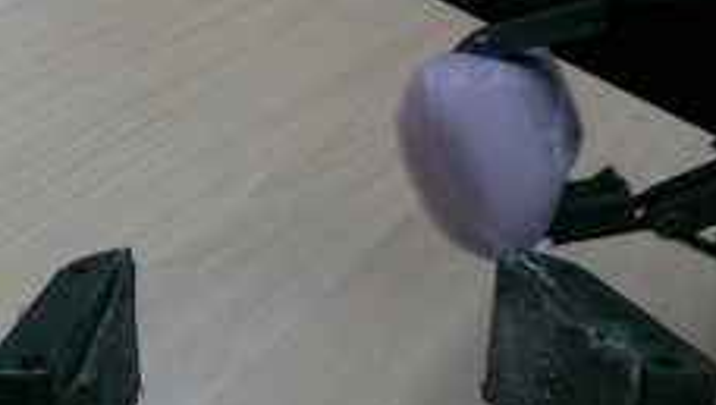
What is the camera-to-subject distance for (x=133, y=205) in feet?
1.061

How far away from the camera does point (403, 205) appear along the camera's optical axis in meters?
0.367

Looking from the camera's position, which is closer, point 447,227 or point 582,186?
point 447,227

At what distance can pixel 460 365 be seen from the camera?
0.983ft

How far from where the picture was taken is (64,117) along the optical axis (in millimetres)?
359

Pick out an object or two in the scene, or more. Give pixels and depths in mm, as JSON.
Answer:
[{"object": "soap", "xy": [491, 152], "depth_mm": 158}]

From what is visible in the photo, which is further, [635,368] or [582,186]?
[582,186]

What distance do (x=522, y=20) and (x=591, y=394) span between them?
11.6 centimetres

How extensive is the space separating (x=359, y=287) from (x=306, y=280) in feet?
0.082

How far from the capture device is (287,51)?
454 millimetres

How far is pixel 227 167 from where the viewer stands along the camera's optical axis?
358 millimetres

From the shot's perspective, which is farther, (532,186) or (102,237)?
(102,237)

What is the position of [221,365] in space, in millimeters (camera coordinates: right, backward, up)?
(-56, -271, -67)

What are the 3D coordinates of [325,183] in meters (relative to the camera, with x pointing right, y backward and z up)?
(-0.019, -0.367, 0.010)

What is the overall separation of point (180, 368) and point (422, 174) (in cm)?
15.5

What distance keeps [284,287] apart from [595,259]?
169mm

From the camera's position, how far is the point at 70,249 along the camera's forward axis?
295 millimetres

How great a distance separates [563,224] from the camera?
0.186 metres
